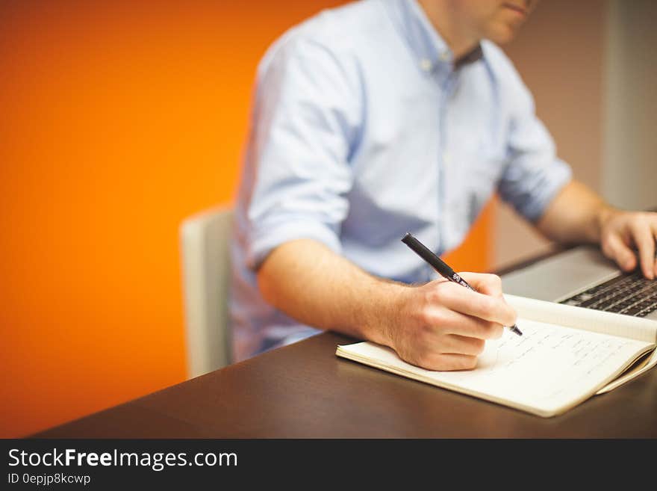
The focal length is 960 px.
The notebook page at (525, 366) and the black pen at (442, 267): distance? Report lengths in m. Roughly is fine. Roughly 0.09 m in a straight line.
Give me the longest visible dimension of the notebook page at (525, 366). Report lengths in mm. I'd put the notebook page at (525, 366) at 221 mm.
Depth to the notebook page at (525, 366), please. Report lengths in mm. It's 687 mm away.
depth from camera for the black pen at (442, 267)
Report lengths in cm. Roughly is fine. 71 cm or so.
